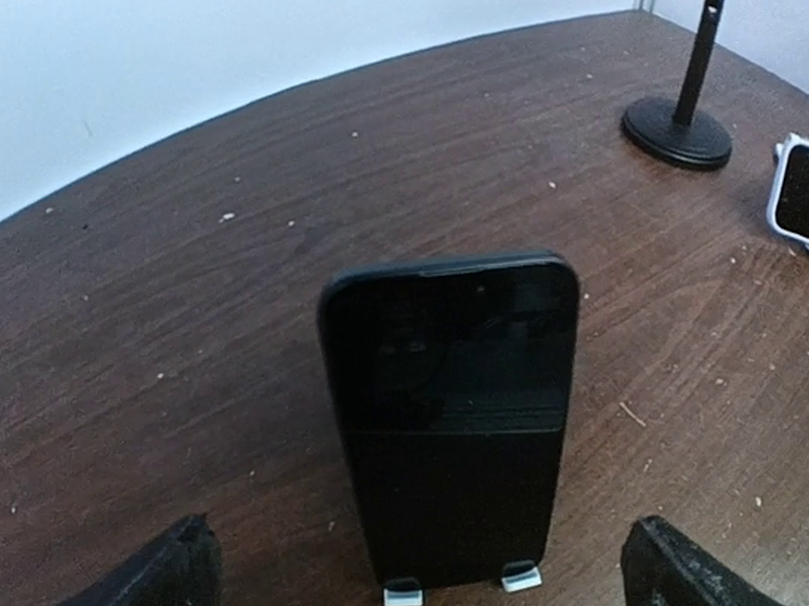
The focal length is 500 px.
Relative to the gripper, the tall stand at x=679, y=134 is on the right.
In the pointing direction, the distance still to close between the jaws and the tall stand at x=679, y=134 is 0.360 metres.
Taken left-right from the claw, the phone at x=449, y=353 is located 0.007 metres right.
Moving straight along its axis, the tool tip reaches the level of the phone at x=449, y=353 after 0.054 metres.
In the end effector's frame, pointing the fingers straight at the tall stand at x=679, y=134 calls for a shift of 0.233 metres right and 0.056 metres up.
